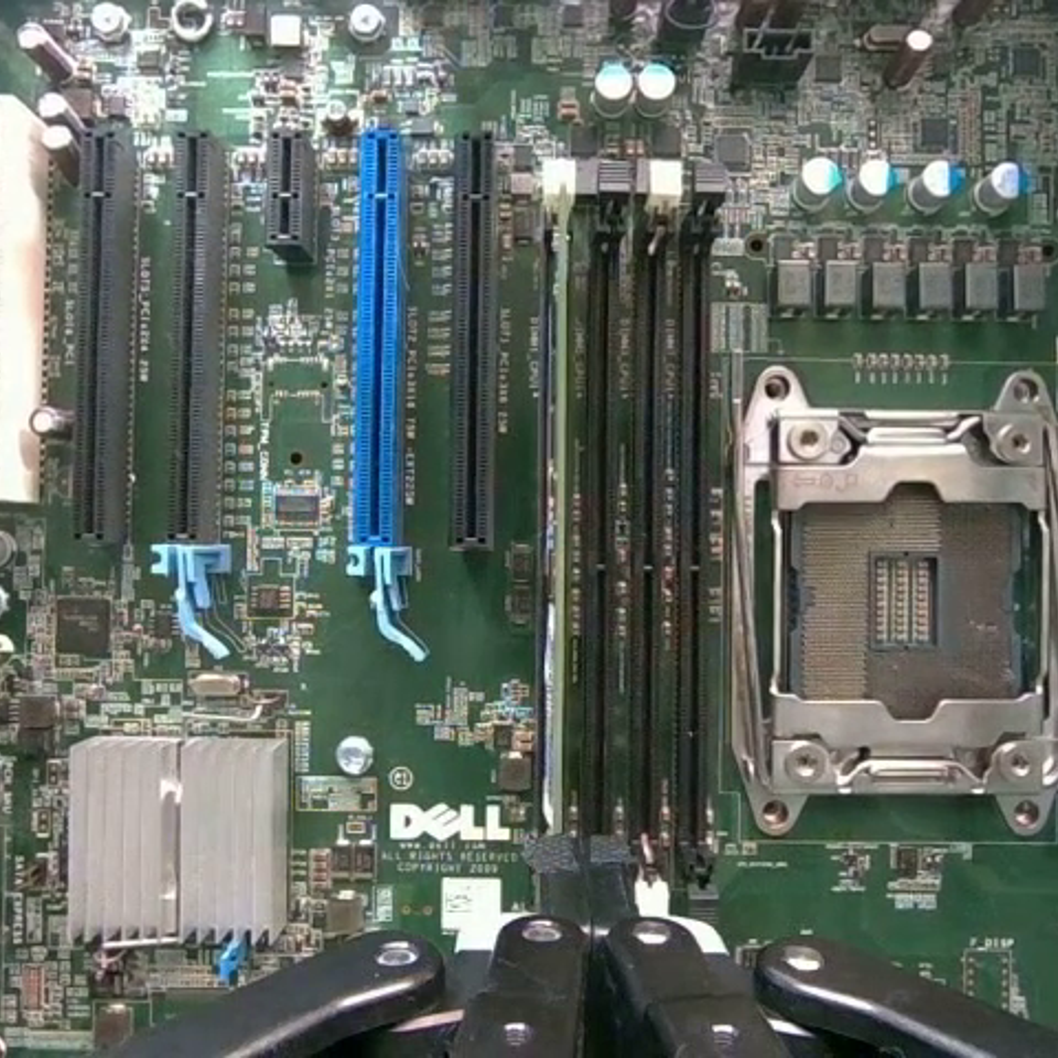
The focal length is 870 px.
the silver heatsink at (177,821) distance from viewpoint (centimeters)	18
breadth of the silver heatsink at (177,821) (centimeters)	5
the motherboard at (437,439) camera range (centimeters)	20
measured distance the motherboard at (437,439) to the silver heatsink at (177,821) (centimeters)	10
